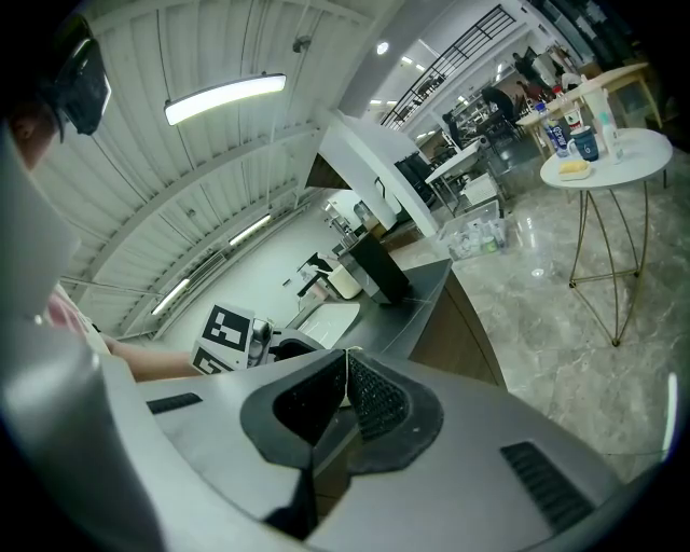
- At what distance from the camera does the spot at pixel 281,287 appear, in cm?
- Approximately 416.5 cm.
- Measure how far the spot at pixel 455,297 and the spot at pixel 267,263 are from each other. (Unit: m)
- Around 4.457 m.
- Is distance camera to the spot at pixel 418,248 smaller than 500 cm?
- Yes
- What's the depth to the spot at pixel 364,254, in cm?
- It's roughly 27.9 cm from the lens.
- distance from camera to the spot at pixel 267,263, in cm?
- The camera is 408.1 cm from the spot at pixel 267,263.
